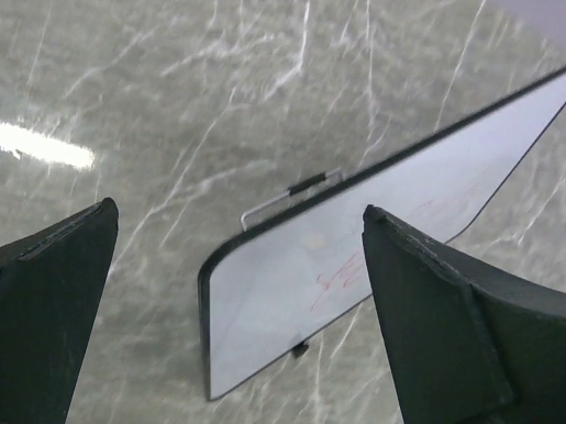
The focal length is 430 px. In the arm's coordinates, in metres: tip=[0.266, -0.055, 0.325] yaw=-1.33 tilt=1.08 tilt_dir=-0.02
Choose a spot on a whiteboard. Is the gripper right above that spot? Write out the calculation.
Whiteboard: pixel (290, 275)
Going straight down, the gripper lands at: (115, 219)
Gap right in the picture ≈ 0.095 m
Gap up in the picture ≈ -0.039 m
Picture right, in the arm's axes = (cos(yaw), sin(yaw)) = (cos(-1.33), sin(-1.33)) = (0.238, -0.971)
Picture up, in the arm's axes = (-sin(yaw), cos(yaw)) = (0.971, 0.238)
Move = gap right × picture right + gap up × picture up = 0.095 × (0.238, -0.971) + (-0.039) × (0.971, 0.238) = (-0.015, -0.102) m
Goal = tip + move = (0.266, -0.055) + (-0.015, -0.102) = (0.251, -0.157) m
Distance to move = √((-0.015)² + (-0.102)²) = 0.103 m
Lined up (within 0.02 m)? 0.103 ≥ 0.02, so no
